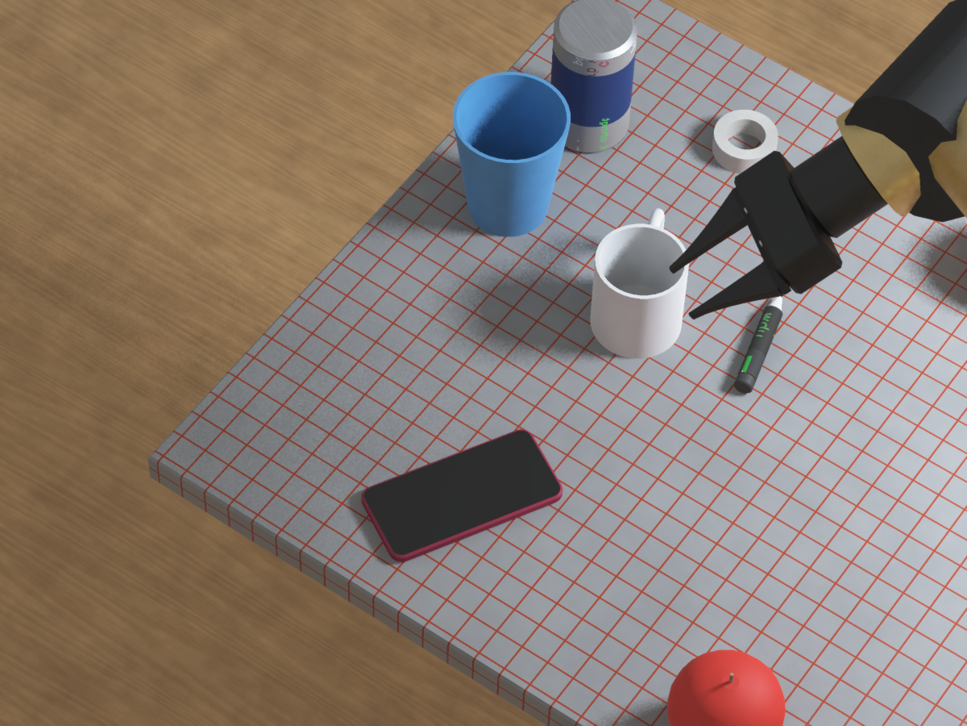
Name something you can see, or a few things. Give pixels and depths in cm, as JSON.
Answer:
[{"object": "cup", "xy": [510, 149], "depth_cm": 252.2}, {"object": "mug", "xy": [638, 289], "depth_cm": 247.7}]

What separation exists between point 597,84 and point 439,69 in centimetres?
111.6

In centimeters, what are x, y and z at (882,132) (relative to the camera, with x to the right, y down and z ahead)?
(26.3, -15.1, 207.4)

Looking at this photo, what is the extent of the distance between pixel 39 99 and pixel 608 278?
1266 millimetres

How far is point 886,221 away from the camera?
2.527m

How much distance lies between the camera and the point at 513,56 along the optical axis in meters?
3.602

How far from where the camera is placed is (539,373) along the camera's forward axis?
243.4cm

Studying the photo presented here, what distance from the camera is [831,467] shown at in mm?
2389

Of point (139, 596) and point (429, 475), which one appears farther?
point (139, 596)

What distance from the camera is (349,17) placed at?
363.1 cm

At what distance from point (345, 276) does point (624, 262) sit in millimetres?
221

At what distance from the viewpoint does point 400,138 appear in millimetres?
3529

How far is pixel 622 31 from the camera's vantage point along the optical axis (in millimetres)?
2476

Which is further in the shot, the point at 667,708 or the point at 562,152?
the point at 562,152

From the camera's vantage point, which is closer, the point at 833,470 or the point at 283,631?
the point at 833,470

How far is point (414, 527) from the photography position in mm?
2341

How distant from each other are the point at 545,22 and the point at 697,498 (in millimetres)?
1359

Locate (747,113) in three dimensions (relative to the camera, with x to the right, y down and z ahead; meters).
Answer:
(0.215, -0.203, 2.564)
